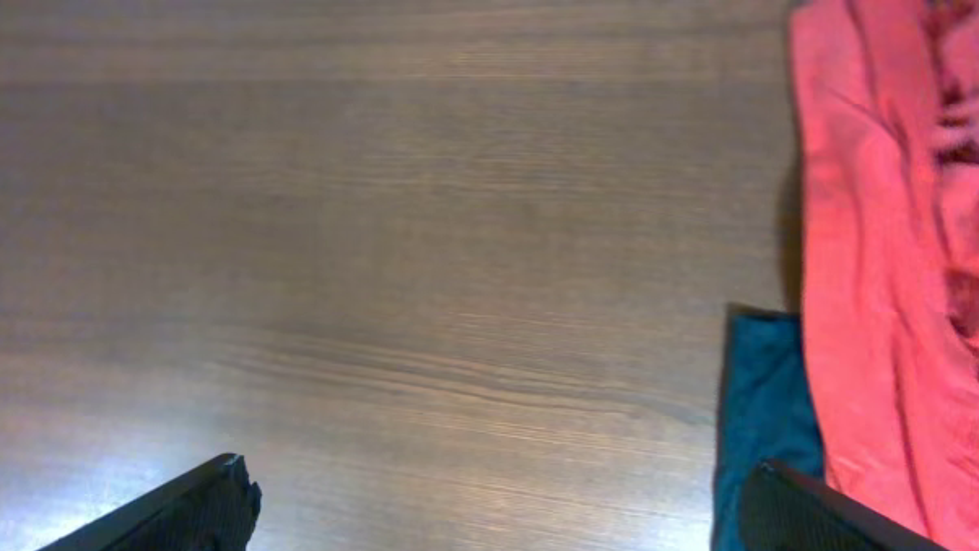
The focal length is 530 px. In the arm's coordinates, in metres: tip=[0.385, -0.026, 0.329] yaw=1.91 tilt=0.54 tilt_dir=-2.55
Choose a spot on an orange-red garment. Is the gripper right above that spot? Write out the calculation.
Orange-red garment: pixel (908, 64)
Where the gripper would land: (559, 373)
Offset right in the image ~ 0.238 m
Offset up in the image ~ 0.216 m
Image right, in the arm's axes = (cos(yaw), sin(yaw)) = (cos(1.91), sin(1.91)) = (-0.333, 0.943)
Image up, in the arm's axes = (-sin(yaw), cos(yaw)) = (-0.943, -0.333)
Move = offset right * image right + offset up * image up = 0.238 * (-0.333, 0.943) + 0.216 * (-0.943, -0.333) = (-0.283, 0.153) m
New position = tip + move = (0.385, -0.026) + (-0.283, 0.153) = (0.102, 0.127) m
Length of the move = sqrt((-0.283)**2 + 0.153**2) = 0.322 m
Lined up (within 0.02 m)? 0.322 >= 0.02, so no
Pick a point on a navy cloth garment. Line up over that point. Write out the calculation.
Navy cloth garment: pixel (766, 416)
Where the gripper would land: (559, 373)
Offset right in the image ~ 0.152 m
Offset up in the image ~ -0.028 m
Image right, in the arm's axes = (cos(yaw), sin(yaw)) = (cos(1.91), sin(1.91)) = (-0.333, 0.943)
Image up, in the arm's axes = (-sin(yaw), cos(yaw)) = (-0.943, -0.333)
Move = offset right * image right + offset up * image up = 0.152 * (-0.333, 0.943) + (-0.028) * (-0.943, -0.333) = (-0.024, 0.153) m
New position = tip + move = (0.385, -0.026) + (-0.024, 0.153) = (0.361, 0.127) m
Length of the move = sqrt((-0.024)**2 + 0.153**2) = 0.155 m
Already lined up (within 0.02 m)? 0.155 >= 0.02, so no
